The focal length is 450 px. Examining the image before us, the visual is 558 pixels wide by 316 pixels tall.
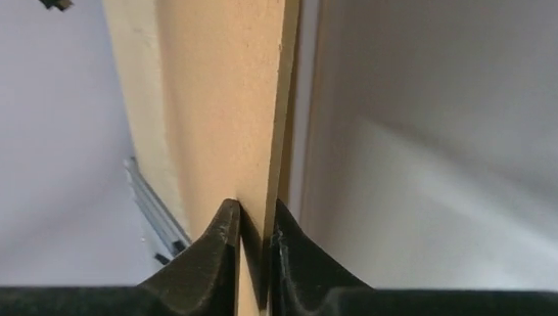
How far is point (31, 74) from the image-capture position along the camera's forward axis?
21.72 inches

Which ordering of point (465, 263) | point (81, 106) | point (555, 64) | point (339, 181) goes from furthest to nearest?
point (81, 106) > point (339, 181) > point (465, 263) > point (555, 64)

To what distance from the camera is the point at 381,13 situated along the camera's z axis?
165 millimetres

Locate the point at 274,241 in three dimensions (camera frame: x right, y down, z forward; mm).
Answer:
(-1, 21, 111)

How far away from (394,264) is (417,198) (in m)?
0.041

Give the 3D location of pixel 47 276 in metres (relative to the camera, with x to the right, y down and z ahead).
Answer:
(-0.367, 0.187, 0.681)

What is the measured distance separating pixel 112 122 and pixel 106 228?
0.183 m

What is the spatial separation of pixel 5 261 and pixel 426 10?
0.693 metres

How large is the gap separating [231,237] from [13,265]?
67.6 centimetres

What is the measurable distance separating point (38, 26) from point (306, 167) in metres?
0.459

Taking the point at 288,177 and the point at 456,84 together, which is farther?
the point at 288,177

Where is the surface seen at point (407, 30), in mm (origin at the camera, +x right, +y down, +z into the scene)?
(45, -45, 158)

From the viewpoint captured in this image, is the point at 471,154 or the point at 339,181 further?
the point at 339,181

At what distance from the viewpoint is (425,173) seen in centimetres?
17.2

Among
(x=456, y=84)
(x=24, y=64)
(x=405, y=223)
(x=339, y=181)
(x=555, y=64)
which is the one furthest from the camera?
(x=24, y=64)

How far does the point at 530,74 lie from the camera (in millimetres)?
127

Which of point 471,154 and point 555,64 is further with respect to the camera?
point 471,154

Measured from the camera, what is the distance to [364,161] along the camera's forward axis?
201mm

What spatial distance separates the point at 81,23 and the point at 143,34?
0.198 m

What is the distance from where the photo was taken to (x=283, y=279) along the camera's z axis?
0.272ft

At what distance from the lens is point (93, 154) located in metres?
0.644

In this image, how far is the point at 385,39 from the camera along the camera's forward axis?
0.549 ft

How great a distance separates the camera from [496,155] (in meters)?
0.144
